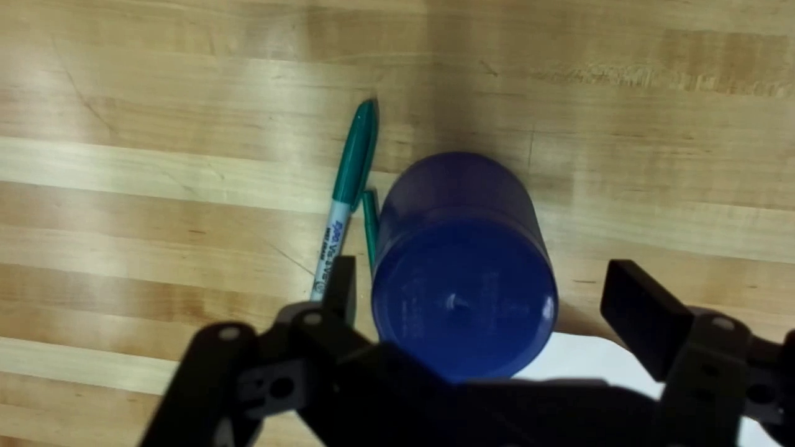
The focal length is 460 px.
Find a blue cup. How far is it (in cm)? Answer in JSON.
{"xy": [464, 290], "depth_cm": 14.5}
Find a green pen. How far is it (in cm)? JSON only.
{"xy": [363, 134], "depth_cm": 22.5}
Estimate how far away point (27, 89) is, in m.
0.246
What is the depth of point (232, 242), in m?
0.258
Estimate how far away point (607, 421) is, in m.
0.085
